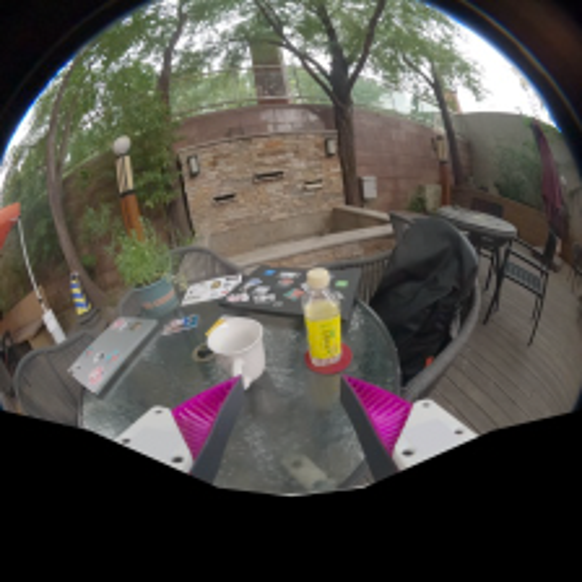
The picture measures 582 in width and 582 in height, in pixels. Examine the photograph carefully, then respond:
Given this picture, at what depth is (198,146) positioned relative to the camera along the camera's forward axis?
2735 millimetres

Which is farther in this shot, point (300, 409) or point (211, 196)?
point (211, 196)

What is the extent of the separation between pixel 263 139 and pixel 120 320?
342.8 centimetres

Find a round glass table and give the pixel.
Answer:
(157, 391)

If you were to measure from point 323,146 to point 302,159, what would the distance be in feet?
1.58

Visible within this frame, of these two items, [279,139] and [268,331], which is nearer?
[268,331]

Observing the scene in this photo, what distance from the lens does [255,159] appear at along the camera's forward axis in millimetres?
3144

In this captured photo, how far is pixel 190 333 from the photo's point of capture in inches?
25.70

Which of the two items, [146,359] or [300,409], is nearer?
[300,409]

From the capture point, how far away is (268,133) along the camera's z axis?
3.02 metres

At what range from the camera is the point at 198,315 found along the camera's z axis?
2.462 feet

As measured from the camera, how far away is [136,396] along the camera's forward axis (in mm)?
410

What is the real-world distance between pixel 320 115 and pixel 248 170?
1.69m

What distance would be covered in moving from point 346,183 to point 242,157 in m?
1.82

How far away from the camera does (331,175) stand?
363.4cm

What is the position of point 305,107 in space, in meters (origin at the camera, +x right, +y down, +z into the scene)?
(0.222, -3.139, 2.956)

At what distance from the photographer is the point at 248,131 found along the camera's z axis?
2.89m

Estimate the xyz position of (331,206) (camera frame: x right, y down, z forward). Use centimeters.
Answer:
(70.0, -150.0, 387.1)
